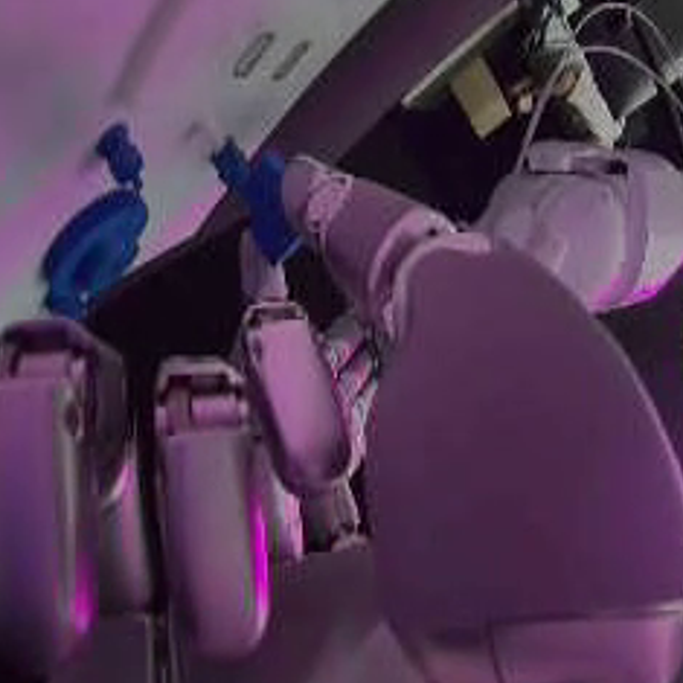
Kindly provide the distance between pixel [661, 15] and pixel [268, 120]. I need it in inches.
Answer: Best guess: 54.0in.
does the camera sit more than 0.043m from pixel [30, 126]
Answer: yes
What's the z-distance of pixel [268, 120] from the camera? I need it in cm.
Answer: 26.0cm from the camera.
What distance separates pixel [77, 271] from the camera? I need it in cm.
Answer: Its depth is about 17.6cm.
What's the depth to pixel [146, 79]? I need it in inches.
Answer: 4.6in or so.
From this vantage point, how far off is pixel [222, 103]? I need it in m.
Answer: Maybe 0.182m.
